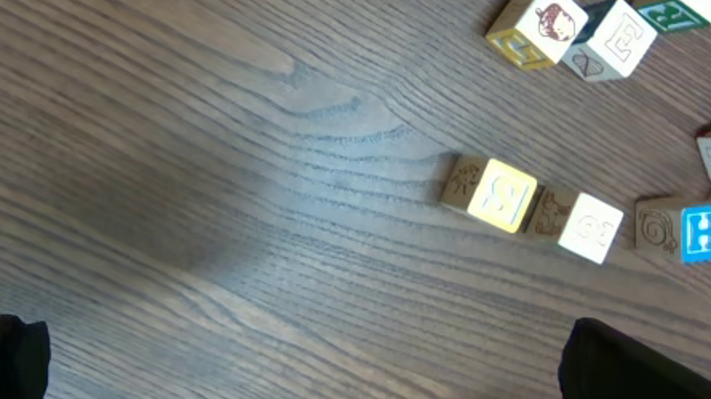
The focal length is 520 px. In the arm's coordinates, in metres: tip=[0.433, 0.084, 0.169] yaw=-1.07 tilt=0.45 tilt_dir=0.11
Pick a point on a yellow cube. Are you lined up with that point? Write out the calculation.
Yellow cube: pixel (491, 192)
Going straight down, the gripper lands at: (220, 215)
Error right in the image ≈ 0.133 m
Error up in the image ≈ 0.014 m
Image right, in the arm's axes = (cos(yaw), sin(yaw)) = (cos(-1.07), sin(-1.07)) = (0.480, -0.877)
Image up, in the arm's axes = (-sin(yaw), cos(yaw)) = (0.877, 0.480)
Move = error right * image right + error up * image up = 0.133 * (0.480, -0.877) + 0.014 * (0.877, 0.480) = (0.076, -0.110) m
Target = tip + move = (0.433, 0.084) + (0.076, -0.110) = (0.509, -0.026) m
Length of the move = sqrt(0.076^2 + (-0.110)^2) = 0.134 m
Lined up (within 0.02 m)? 0.134 >= 0.02, so no
